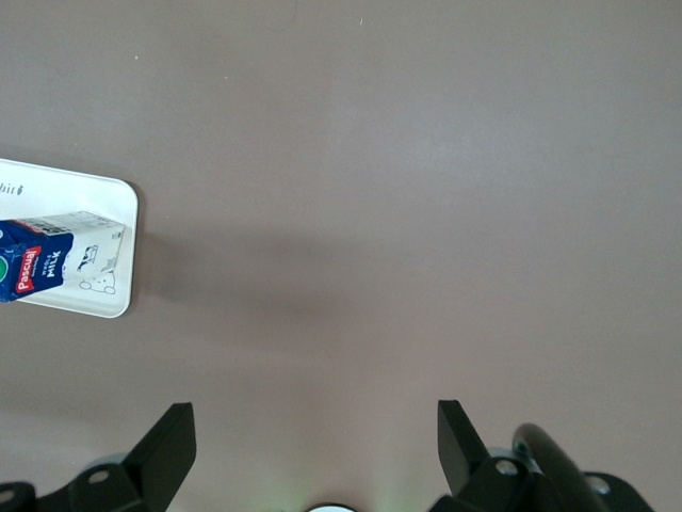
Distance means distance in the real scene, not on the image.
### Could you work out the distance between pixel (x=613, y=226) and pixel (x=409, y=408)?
approximately 0.407 m

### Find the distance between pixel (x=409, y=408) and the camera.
approximately 0.658 m

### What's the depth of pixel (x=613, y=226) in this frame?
approximately 0.588 m

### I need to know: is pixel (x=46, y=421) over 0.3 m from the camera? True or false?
true

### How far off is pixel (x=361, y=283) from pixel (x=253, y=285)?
approximately 0.169 m

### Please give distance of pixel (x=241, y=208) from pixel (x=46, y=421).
approximately 0.518 m

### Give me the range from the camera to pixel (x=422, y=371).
approximately 0.646 m

